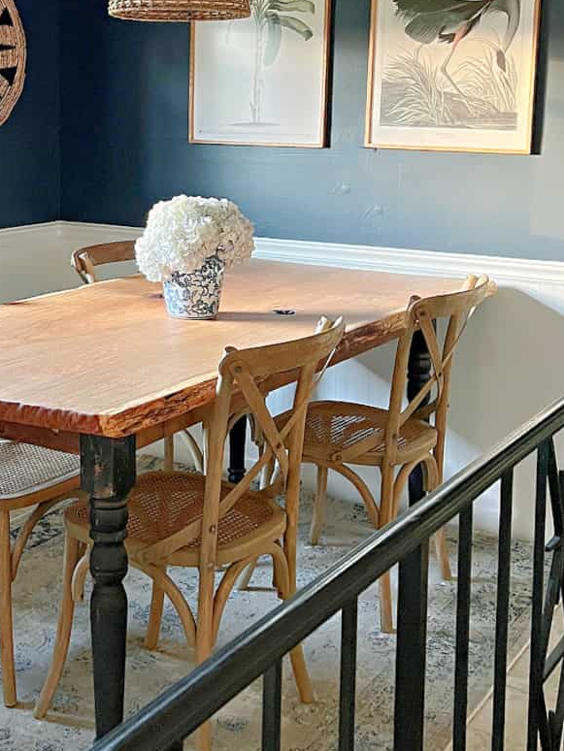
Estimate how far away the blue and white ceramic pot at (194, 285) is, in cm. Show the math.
Endpoints: (210, 257), (210, 320)
Real size ≈ 17.4 cm
Apparent size = 320 - 257 = 63 px
Focal length ≈ 1170 px
Depth = focal length * real size / apparent size = 1170 * 17.4 / 63 = 323.1 cm
